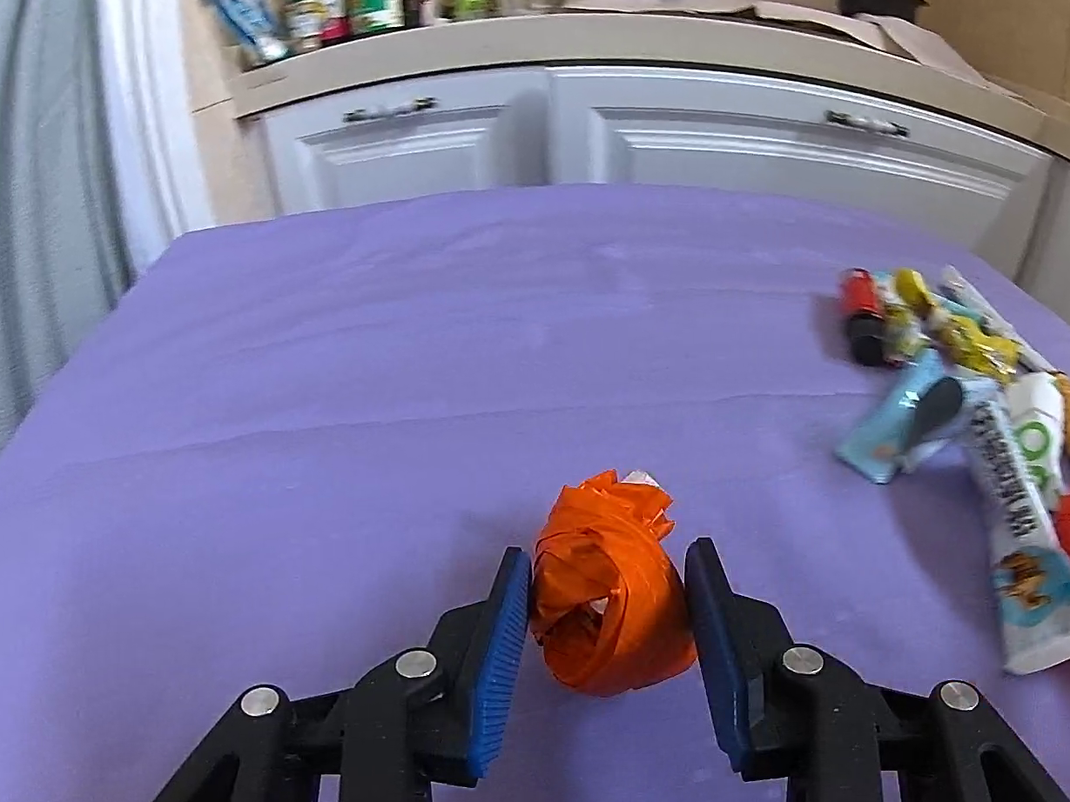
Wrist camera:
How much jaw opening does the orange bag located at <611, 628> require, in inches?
1.2 in
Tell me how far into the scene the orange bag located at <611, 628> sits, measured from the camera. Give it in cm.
10.1 cm
